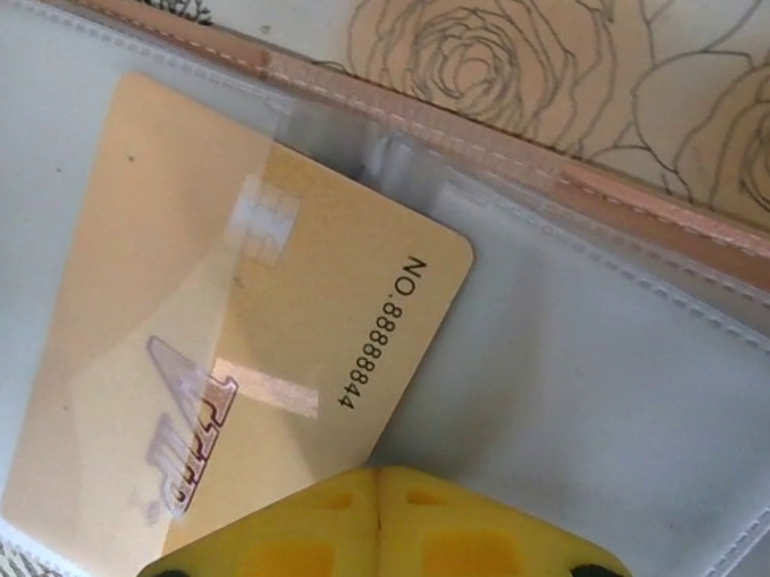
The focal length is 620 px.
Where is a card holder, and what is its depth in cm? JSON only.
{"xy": [642, 398], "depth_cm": 7.8}
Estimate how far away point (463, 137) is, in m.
0.083
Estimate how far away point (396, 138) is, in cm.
8.6
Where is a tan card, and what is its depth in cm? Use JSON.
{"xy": [233, 259], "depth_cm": 9.4}
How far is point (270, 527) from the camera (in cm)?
7.3
